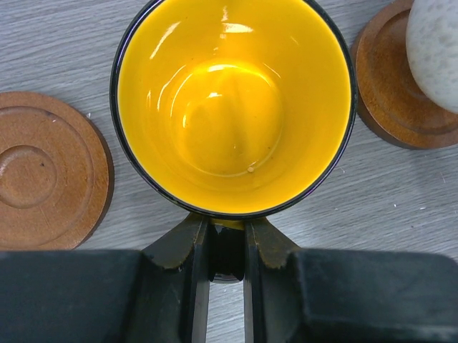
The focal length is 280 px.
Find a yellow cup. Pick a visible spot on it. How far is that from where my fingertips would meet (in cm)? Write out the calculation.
Where the fingertips would meet: at (224, 204), depth ≈ 14.9 cm
Yellow cup: at (232, 92), depth ≈ 13.3 cm
Forward = object depth - fingertip depth = 13.3 - 14.9 = -1.6 cm
Right of the fingertips ≈ 0.4 cm
Down from the fingertips ≈ -5.5 cm
Straight-line distance = √(forward² + right² + down²) = √((-1.6)² + 0.4² + (-5.5)²) = 5.7 cm
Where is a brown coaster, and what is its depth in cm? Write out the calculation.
Pixel: (393, 107)
Edge pixels: (371, 20), (421, 148)
Size in pixels = √((421 - 371)² + (148 - 20)²) = 137 px
True size ≈ 9.5 cm
Depth = focal length · true size / size in pixels = 280 · 9.5 / 137 = 19.4 cm
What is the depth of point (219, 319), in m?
0.192
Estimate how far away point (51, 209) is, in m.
0.178
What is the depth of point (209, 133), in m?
0.135
